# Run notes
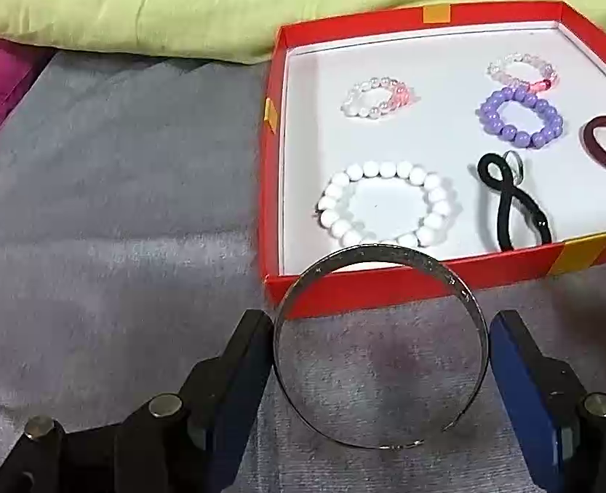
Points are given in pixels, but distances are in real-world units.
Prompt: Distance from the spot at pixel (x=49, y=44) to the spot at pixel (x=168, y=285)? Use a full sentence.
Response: The spot at pixel (x=168, y=285) and the spot at pixel (x=49, y=44) are 12 in apart.

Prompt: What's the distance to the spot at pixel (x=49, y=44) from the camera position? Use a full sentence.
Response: Relative to the camera, the spot at pixel (x=49, y=44) sits at a depth of 14 in.

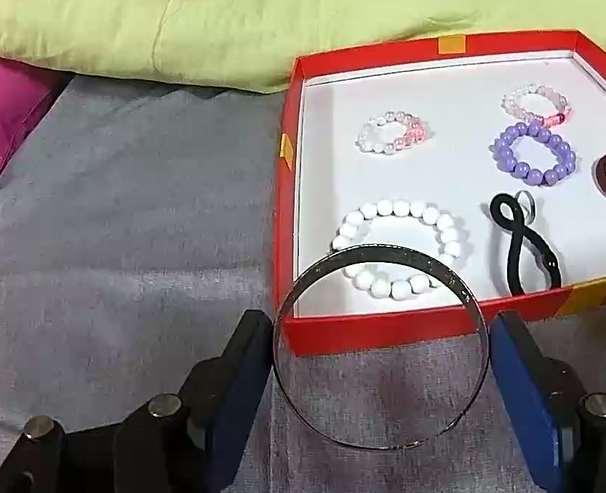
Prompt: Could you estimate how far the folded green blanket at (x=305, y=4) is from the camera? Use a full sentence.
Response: Measured from the camera, the folded green blanket at (x=305, y=4) is 14 in away.

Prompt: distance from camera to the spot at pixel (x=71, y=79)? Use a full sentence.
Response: The camera is separated from the spot at pixel (x=71, y=79) by 17 in.

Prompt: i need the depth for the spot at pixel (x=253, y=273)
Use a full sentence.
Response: In camera coordinates, the spot at pixel (x=253, y=273) has a depth of 10 in.

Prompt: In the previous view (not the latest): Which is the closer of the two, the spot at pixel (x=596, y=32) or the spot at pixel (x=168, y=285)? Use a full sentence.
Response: Of the spot at pixel (x=596, y=32) and the spot at pixel (x=168, y=285), the one in front from the camera's view is the spot at pixel (x=168, y=285).

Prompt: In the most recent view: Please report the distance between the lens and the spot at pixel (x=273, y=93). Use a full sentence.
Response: The spot at pixel (x=273, y=93) appears at a camera distance of 15 in.

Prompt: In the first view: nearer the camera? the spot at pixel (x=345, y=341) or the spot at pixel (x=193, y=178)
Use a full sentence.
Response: In the depth comparison of the spot at pixel (x=345, y=341) and the spot at pixel (x=193, y=178), the closer one is the spot at pixel (x=345, y=341).

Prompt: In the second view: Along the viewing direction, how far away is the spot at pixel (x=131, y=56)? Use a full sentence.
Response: Looking through the camera, the spot at pixel (x=131, y=56) is about 14 in away.

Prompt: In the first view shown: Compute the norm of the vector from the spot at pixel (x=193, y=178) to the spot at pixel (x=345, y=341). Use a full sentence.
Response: The distance from the spot at pixel (x=193, y=178) to the spot at pixel (x=345, y=341) is 6 in.

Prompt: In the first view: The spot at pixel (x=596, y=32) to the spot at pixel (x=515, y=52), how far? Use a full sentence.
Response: distance from the spot at pixel (x=596, y=32) to the spot at pixel (x=515, y=52) is roughly 3 in

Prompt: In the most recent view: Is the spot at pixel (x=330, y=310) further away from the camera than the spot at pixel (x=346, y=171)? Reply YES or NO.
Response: NO

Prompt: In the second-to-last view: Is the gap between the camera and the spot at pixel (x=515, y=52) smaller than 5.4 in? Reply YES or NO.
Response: NO

